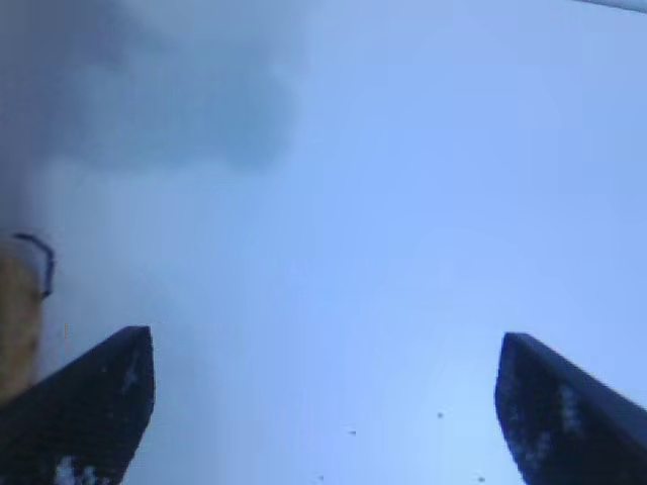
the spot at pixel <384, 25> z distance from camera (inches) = 11.1
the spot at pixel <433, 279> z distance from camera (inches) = 11.4
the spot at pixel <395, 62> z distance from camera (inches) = 11.1
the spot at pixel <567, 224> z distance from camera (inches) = 11.4
